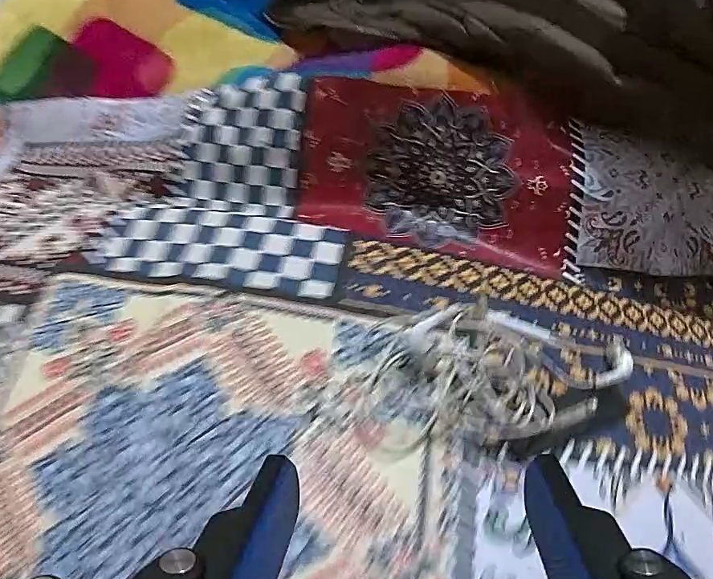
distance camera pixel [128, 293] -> Approximately 10 inches.
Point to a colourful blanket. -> [107, 1]
